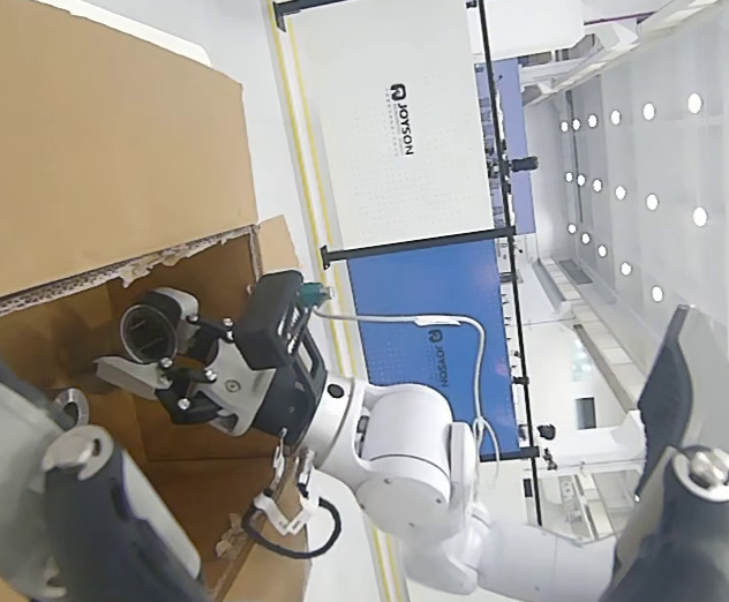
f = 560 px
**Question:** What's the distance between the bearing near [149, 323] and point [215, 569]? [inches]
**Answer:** 7.4 in

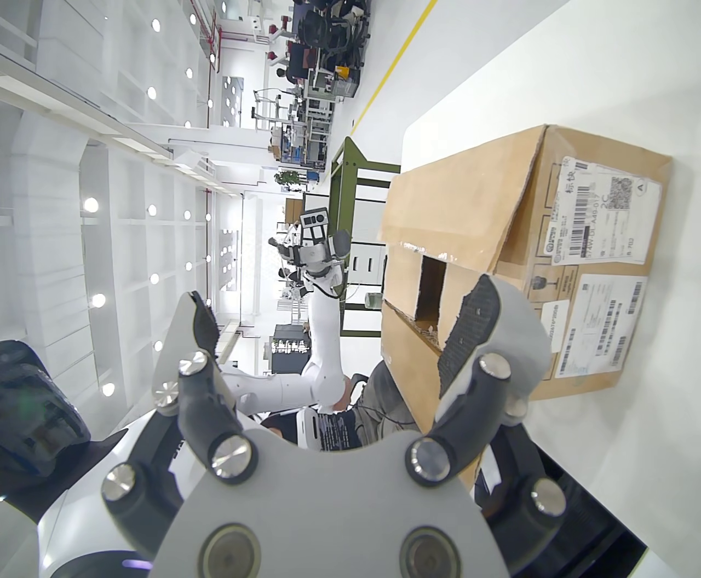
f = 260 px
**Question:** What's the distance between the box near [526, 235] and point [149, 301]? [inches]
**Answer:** 242.5 in

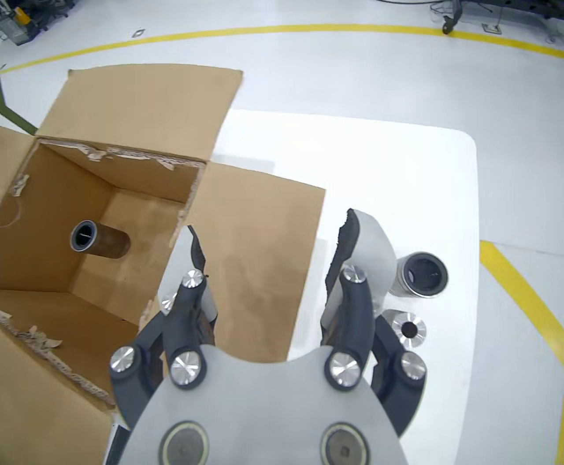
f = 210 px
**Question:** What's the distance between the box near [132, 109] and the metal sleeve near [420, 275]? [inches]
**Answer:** 16.4 in

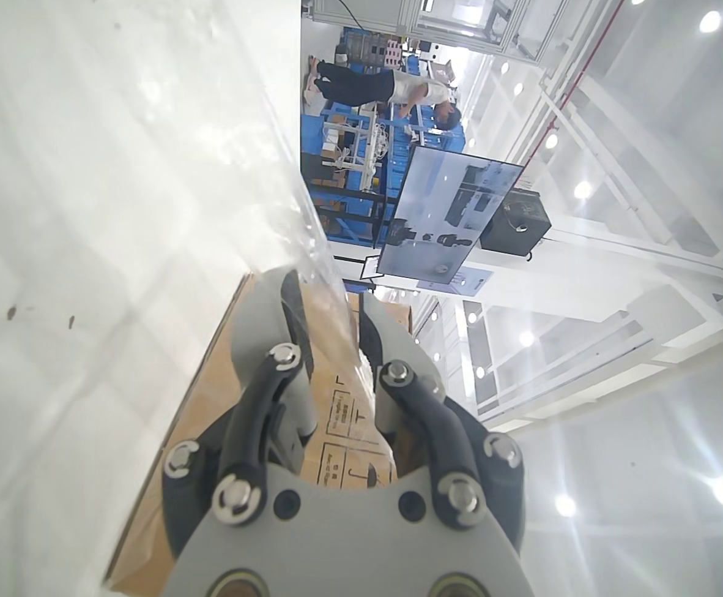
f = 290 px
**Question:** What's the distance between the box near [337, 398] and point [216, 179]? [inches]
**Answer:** 6.9 in

